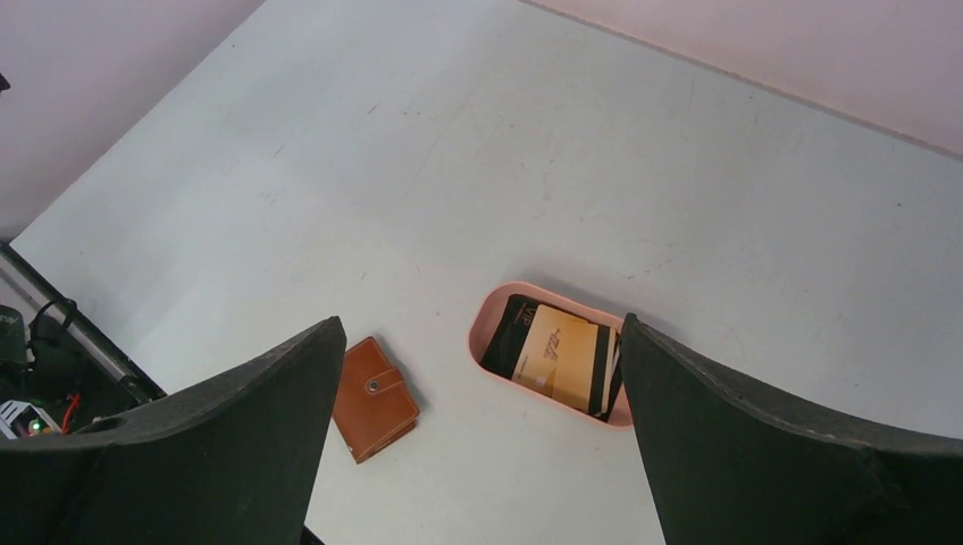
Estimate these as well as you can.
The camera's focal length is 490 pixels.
Query: Check whether the pink tray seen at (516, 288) sits less than 80 cm away from the jaw tips. Answer yes or no.
Result: yes
